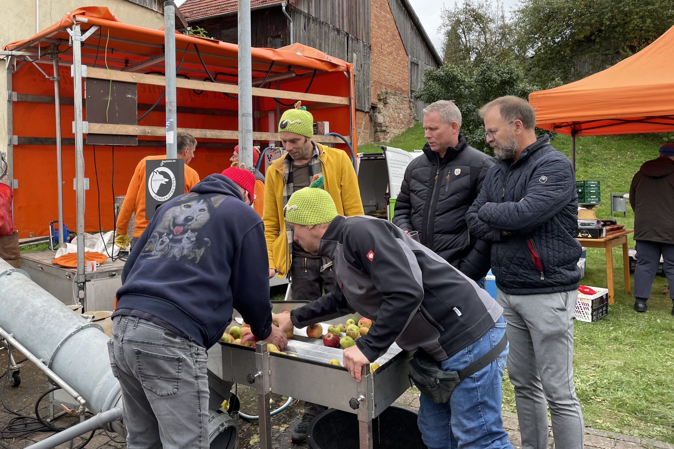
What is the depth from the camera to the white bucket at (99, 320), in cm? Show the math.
Edge pixels: (82, 314), (111, 336)
Real span across the view ≈ 27.6 cm
Span in pixels = √((111 - 82)² + (336 - 314)²) = 36 px
Focal length ≈ 530 px
Distance = focal length × real span / span in pixels = 530 × 27.6 / 36 = 406.3 cm
